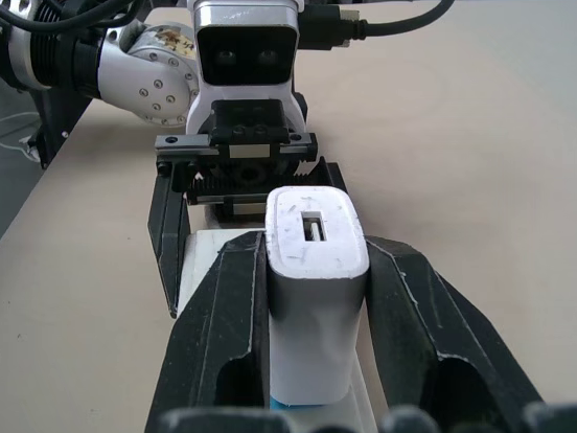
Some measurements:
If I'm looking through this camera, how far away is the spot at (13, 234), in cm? Its depth is about 22.9 centimeters.
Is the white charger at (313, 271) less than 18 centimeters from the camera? yes
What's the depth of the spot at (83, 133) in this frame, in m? Maybe 0.321 meters.
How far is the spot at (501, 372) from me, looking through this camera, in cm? Around 6.0 centimeters.
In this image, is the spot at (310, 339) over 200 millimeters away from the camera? no
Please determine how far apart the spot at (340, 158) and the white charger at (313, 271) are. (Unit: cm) My estimate is 21.4 centimeters.
